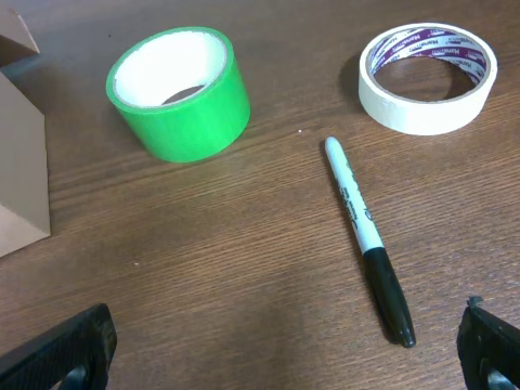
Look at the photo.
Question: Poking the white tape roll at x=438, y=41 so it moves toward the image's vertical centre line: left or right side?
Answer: right

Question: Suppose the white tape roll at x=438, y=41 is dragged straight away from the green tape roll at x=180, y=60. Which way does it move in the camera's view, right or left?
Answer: right

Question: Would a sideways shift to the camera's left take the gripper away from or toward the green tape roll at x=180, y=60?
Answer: toward

